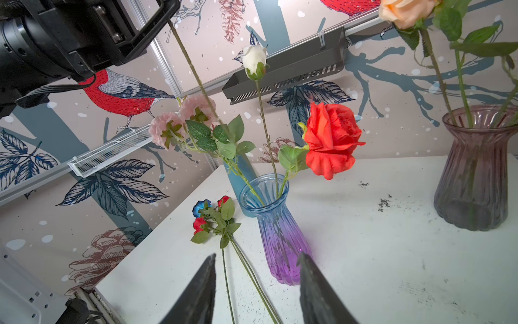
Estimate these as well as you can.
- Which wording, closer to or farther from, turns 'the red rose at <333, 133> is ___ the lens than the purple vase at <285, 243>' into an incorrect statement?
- Farther from
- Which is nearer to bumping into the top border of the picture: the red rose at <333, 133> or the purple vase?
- The red rose
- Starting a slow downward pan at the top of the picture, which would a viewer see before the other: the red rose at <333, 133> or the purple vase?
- The red rose
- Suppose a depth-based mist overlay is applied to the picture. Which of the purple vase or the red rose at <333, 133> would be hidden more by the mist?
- The purple vase
